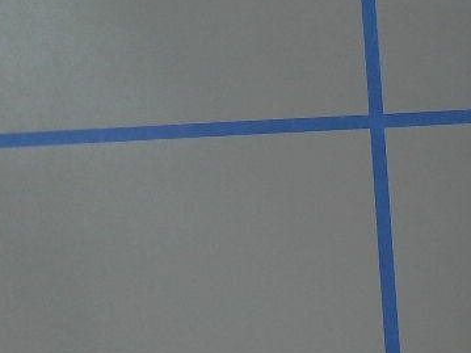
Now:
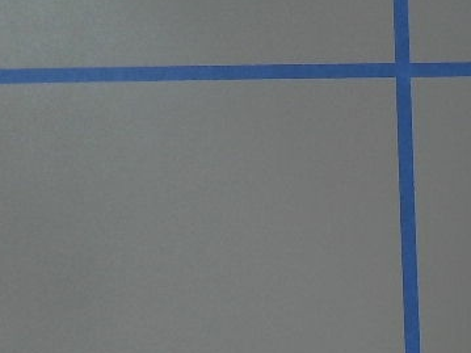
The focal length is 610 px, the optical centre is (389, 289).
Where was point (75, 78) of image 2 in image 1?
[59, 140]
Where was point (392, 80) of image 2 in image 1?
[367, 131]
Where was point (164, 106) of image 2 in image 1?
[146, 165]
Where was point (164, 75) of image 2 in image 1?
[145, 135]
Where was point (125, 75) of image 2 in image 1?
[107, 136]
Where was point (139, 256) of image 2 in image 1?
[125, 312]
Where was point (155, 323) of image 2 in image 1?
out of view
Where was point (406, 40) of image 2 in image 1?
[379, 91]
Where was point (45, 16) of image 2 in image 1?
[28, 82]
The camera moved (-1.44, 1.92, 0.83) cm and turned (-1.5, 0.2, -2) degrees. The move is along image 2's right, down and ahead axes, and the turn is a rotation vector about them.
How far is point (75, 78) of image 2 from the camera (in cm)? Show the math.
Match in image 1: (59, 140)
Lens distortion: small
With the camera's turn undone = (59, 140) rotated by (1.5, -0.2, 2) degrees = (60, 111)
Shift in y = 111 - 78 = 33 px
Pixels from centre = 111 - 289 = -178 px
Depth = (focal length * move down - pixels from centre * move ahead) / shift = (610 * 1.92 - (-178) * 0.83) / 33 = (1171.2 - (-147.74)) / 33 = 1318.94 / 33 = 40.0 cm
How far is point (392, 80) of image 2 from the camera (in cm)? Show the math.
Match in image 1: (367, 131)
Lens distortion: small
With the camera's turn undone = (367, 131) rotated by (1.5, -0.2, 2) degrees = (371, 113)
Shift in y = 113 - 80 = 33 px
Pixels from centre = 113 - 289 = -176 px
Depth = (focal length * move down - pixels from centre * move ahead) / shift = (610 * 1.92 - (-176) * 0.83) / 33 = (1171.2 - (-146.08)) / 33 = 1317.28 / 33 = 39.9 cm
